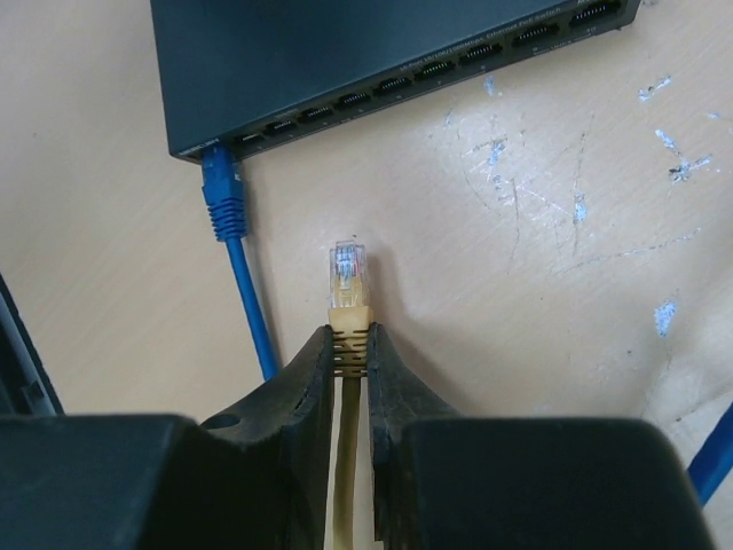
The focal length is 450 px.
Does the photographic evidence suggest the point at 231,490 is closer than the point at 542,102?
Yes

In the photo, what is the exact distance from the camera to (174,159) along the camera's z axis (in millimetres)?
197

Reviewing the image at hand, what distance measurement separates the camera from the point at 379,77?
13.7 centimetres

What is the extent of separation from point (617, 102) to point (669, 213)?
0.036m

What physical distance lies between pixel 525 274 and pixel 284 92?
0.097 meters

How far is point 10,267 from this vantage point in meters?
0.240

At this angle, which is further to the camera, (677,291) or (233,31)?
(233,31)

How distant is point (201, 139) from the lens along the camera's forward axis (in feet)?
0.524

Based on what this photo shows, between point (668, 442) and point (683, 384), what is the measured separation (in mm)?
113

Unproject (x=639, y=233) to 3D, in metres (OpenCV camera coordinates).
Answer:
(0.078, -0.013, 0.130)

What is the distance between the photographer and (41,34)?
0.772ft

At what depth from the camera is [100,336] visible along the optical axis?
0.212m

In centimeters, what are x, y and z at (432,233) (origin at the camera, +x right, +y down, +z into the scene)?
(2.1, -1.5, 15.3)

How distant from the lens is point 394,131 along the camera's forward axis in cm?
15.9

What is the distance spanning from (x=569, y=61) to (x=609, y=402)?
0.341ft

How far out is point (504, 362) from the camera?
14.3cm

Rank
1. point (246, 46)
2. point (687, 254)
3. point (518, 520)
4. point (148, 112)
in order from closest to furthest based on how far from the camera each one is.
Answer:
point (518, 520) < point (687, 254) < point (246, 46) < point (148, 112)

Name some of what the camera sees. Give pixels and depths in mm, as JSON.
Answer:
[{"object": "yellow plug", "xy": [348, 275], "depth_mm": 144}, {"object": "blue plug", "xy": [220, 183], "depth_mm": 168}]
